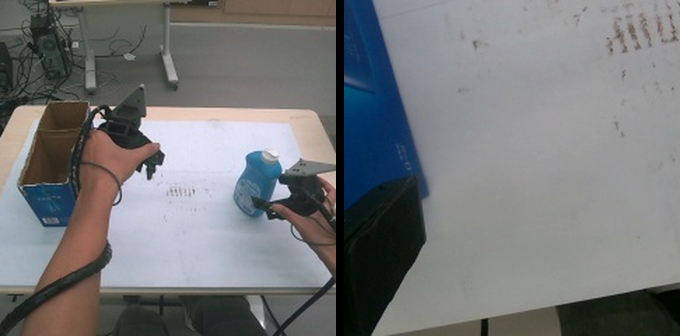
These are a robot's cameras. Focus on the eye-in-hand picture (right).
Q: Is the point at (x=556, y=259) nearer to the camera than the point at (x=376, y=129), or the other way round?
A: the point at (x=376, y=129)
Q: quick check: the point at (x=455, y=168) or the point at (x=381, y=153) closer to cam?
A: the point at (x=381, y=153)
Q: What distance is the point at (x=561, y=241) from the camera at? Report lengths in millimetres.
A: 289 mm
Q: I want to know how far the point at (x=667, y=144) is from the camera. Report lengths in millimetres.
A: 269 mm
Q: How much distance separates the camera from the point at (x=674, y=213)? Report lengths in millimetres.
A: 277 mm
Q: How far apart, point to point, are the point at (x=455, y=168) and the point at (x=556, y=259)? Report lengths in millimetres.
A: 130 mm
